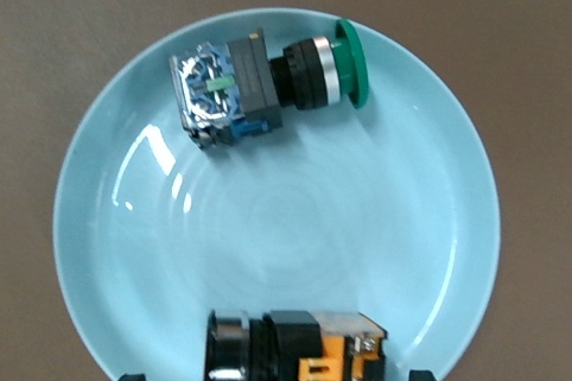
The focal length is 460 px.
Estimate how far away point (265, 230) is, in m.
0.206
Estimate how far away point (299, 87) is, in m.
0.190
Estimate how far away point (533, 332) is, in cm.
20.9
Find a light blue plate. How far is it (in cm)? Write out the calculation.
Position in the image: (361, 210)
Edges: (110, 376), (441, 81)
Span in pixels = √((441 - 110)² + (376 - 81)²) = 443 px
Actual span ≈ 18.4 cm
Depth = focal length × actual span / span in pixels = 460 × 18.4 / 443 = 19.1 cm
